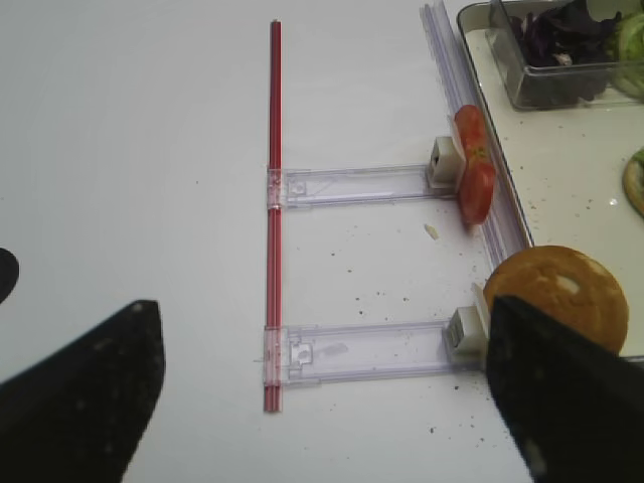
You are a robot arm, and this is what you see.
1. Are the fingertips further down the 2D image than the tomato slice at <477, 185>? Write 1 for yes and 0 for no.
1
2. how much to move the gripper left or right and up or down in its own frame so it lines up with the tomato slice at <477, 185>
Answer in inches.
4.4 inches right, then 1.4 inches down
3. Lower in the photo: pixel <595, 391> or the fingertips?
pixel <595, 391>
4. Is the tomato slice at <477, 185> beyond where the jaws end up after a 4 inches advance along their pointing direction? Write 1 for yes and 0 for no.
1
